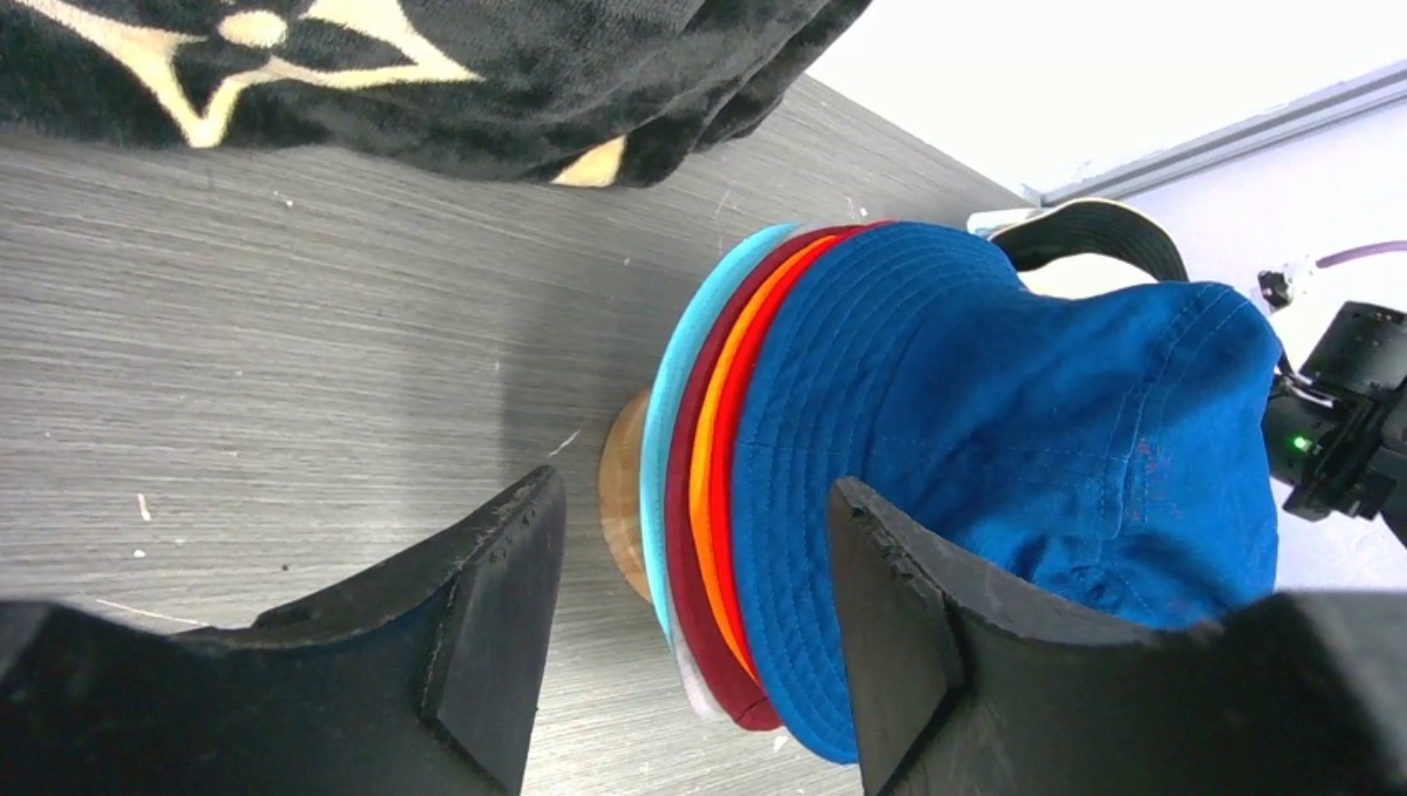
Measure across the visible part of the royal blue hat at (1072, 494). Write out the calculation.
Real span ≈ 17.9 cm
Edge pixels: (734, 492), (1271, 496)
Span in the image = √((1271 − 734)² + (496 − 492)²) = 537 px
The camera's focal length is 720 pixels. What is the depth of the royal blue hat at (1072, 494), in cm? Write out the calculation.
Depth = focal length × real span ÷ span in the image = 720 × 17.9 ÷ 537 = 24.0 cm
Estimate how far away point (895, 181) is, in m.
0.651
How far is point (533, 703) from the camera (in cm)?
12.1
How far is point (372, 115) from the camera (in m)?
0.314
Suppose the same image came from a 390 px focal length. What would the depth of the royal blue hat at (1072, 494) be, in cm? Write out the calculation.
Depth = focal length × real span ÷ span in the image = 390 × 17.9 ÷ 537 = 13.0 cm
